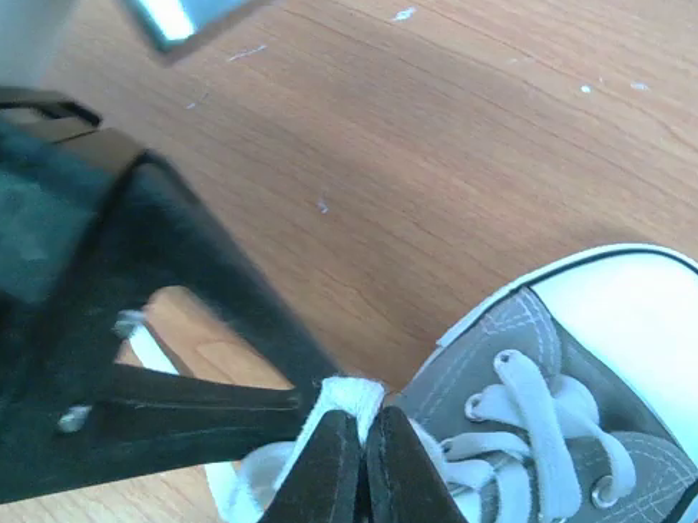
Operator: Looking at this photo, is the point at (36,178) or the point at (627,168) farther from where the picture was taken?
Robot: The point at (627,168)
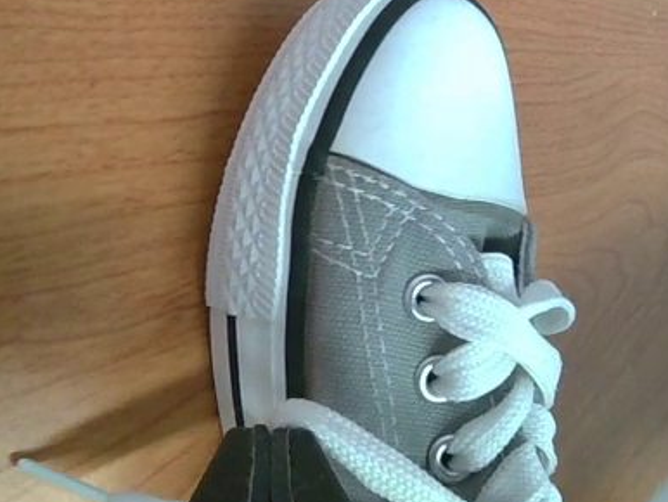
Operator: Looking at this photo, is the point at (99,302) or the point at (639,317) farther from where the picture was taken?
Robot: The point at (639,317)
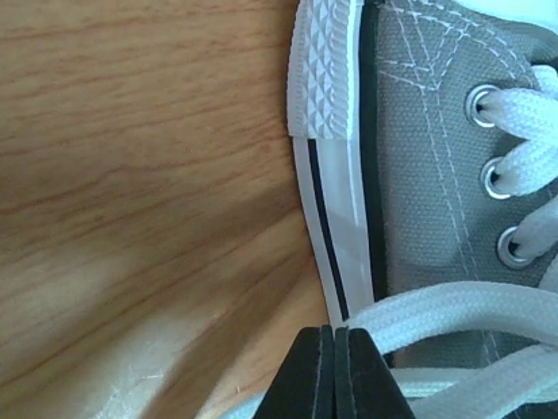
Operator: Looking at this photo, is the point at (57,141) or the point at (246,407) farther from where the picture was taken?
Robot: The point at (246,407)
